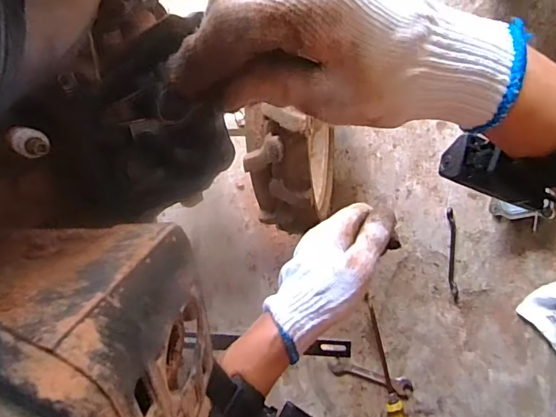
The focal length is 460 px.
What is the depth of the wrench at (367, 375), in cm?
75.9
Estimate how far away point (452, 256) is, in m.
0.795
